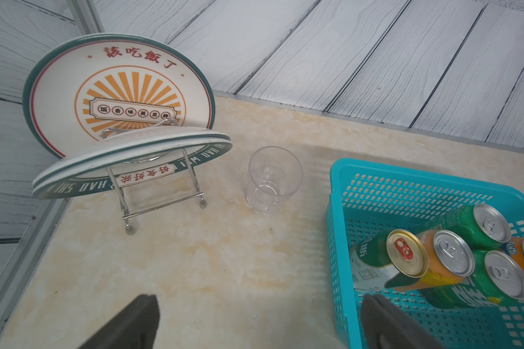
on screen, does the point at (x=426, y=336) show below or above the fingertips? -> Below.
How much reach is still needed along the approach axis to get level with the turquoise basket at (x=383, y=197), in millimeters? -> 254 millimeters.
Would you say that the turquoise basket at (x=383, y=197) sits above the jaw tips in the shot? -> Yes.
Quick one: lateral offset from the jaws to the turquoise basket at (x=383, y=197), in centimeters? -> 22.0 centimeters to the right.
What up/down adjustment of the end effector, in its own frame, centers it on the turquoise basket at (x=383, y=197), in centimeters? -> 11.5 centimeters down.
